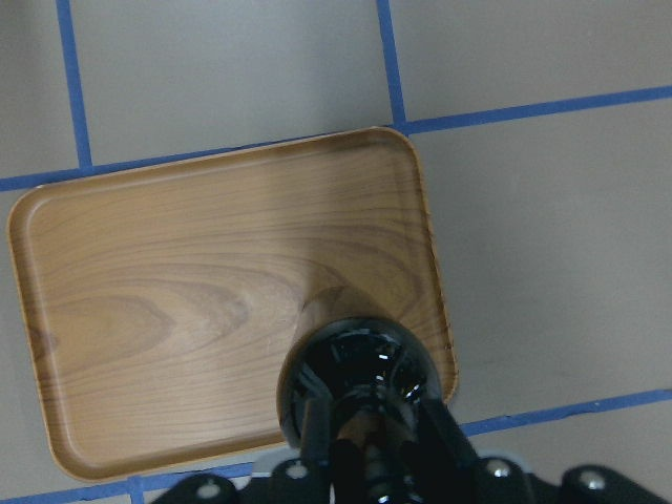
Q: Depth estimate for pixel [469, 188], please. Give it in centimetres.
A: 39 cm
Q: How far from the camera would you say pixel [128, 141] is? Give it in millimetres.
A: 373 mm
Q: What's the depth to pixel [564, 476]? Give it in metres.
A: 0.11 m
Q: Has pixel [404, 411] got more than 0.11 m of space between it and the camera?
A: yes
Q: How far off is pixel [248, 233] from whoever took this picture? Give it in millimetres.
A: 376 mm
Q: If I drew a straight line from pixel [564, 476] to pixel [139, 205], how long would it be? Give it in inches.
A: 14 in
